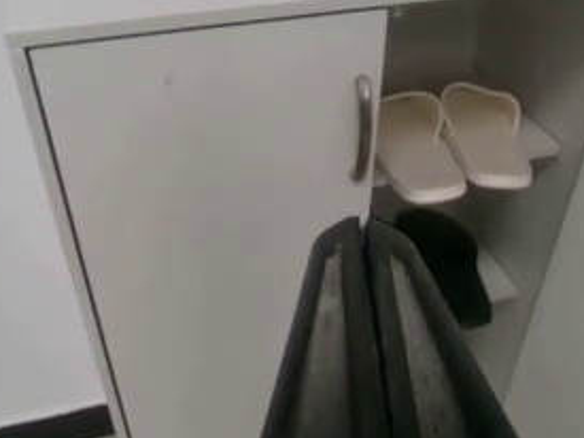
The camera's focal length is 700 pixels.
1. What's the distance to the spot at pixel column 245, row 285 from the camera position? Give it in metres. No need to be exact. Leave out the unit.
0.53
2. Measure the spot at pixel column 270, row 37 to the spot at pixel column 245, row 285, straight line. Give it in metres. No need to be exact. Leave out the unit.
0.19
3. Give me the range from the camera to the spot at pixel column 376, row 75. Give it in metres. No need to be exact. Leave out the unit.
0.45
4. How far is the spot at pixel column 408, row 62 to the spot at pixel column 342, row 200? Give it in metres. No need to be exact. Leave out the unit.
0.30
